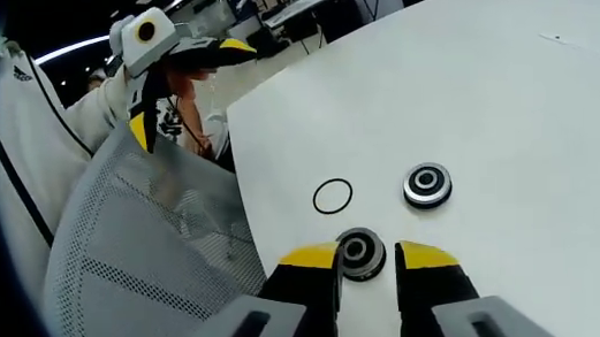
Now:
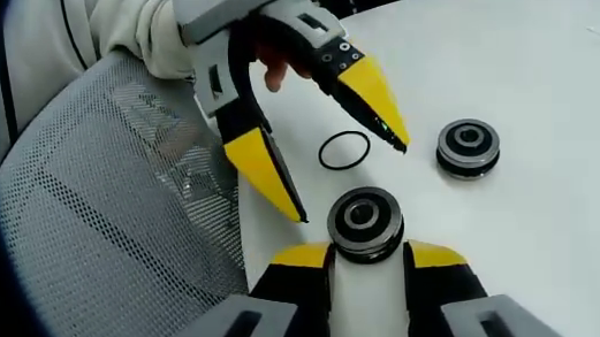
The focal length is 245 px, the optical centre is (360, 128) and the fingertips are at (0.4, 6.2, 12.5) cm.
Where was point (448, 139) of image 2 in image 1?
[411, 183]
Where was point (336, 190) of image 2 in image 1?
[332, 230]
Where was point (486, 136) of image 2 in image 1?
[439, 177]
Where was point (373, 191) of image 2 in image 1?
[360, 231]
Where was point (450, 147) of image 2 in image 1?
[413, 190]
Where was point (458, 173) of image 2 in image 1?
[422, 207]
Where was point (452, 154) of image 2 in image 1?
[415, 195]
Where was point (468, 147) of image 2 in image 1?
[426, 188]
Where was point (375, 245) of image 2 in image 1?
[366, 270]
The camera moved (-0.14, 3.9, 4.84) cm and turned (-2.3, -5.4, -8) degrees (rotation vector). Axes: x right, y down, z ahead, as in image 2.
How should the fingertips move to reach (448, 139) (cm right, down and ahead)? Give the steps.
Match in image 1: (411, 183)
Lens distortion: small
With the camera's turn undone = (411, 183) rotated by (2.3, 5.4, 8) degrees = (427, 182)
Shift in y = 182 - 139 = 43 px
Pixels from centre = 182 - 128 = 54 px
Depth = (focal length × move down - pixels from centre × move ahead) / shift = (245 × 3.9 - 54 × 4.84) / 43 = (955.5 - 261.36) / 43 = 694.14 / 43 = 16.1 cm
Right of the camera ≈ 6.1 cm
Down from the camera ≈ 0.8 cm
Offset = (right, down, depth) - fingertips = (6.1, 0.8, 16.1) - (0.4, 6.2, 12.5) = (5.7, -5.4, 3.6) cm
Would the fingertips close on that exact spot? no
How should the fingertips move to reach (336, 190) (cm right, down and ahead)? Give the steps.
Match in image 1: (332, 230)
Lens distortion: too large to triangulate
Depth by eye ≈ 16.8 cm
Right of the camera = (x - centre x) × depth / focal length = (336 - 360) × 16.8 / 245 = -1.6 cm
Down from the camera = (y - centre y) × depth / focal length = (190 - 128) × 16.8 / 245 = 4.3 cm
Offset = (right, down, depth) - fingertips = (-1.6, 4.3, 16.8) - (0.4, 6.2, 12.5) = (-2.0, -1.9, 4.3) cm
Would the fingertips close on that exact spot? no
